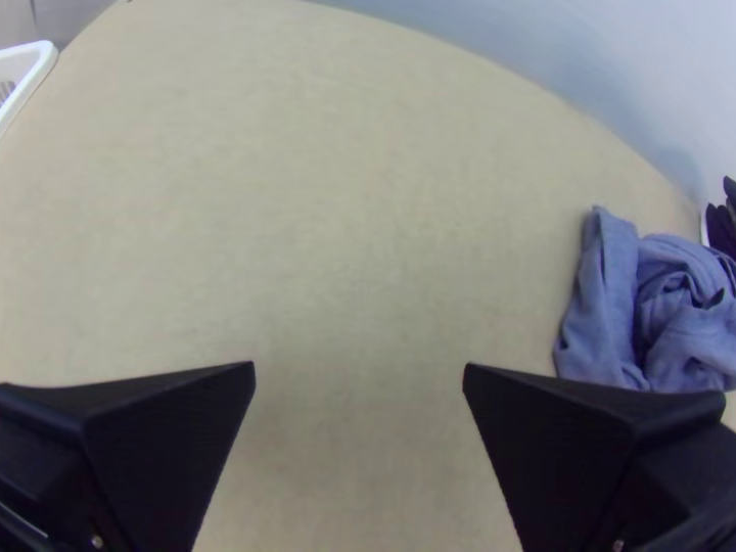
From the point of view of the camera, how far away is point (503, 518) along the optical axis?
0.561 feet

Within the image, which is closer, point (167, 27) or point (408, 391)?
point (408, 391)

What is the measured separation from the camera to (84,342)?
0.142 metres

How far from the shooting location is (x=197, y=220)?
0.607 ft

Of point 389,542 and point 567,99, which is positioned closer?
point 389,542

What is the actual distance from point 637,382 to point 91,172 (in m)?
0.421

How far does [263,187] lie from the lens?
0.204m

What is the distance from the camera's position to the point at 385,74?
0.910ft

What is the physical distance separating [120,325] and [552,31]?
1.992 ft

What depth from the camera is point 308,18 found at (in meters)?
0.286

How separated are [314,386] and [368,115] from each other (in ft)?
0.650

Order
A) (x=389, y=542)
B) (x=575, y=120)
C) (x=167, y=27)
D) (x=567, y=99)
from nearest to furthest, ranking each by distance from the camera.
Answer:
(x=389, y=542), (x=167, y=27), (x=575, y=120), (x=567, y=99)

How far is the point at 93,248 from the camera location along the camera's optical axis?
0.160 meters

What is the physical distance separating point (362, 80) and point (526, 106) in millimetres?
193

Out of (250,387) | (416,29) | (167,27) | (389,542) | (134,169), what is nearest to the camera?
(250,387)

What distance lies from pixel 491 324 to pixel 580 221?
0.527 feet

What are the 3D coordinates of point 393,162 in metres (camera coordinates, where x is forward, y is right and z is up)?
(0.239, 0.018, 0.080)

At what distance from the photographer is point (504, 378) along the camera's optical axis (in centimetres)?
8.3

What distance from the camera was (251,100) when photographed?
0.742ft

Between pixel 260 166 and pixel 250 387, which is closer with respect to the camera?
pixel 250 387

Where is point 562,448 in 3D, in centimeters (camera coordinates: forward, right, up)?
(5.7, 3.9, -3.4)

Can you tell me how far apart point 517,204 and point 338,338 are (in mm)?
181

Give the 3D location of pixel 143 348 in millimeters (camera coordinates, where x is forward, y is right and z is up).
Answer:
(153, -116, -37)
